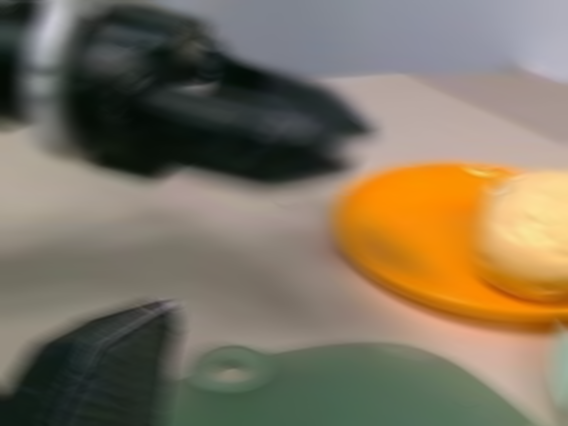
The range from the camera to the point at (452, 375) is 31cm.
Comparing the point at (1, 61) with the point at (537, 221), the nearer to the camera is the point at (1, 61).
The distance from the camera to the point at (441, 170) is 50cm.
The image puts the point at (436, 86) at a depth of 80cm.
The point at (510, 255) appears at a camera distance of 35cm.
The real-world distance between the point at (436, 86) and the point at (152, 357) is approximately 75cm.
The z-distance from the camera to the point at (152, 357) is 9cm.
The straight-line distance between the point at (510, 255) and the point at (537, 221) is 2cm.
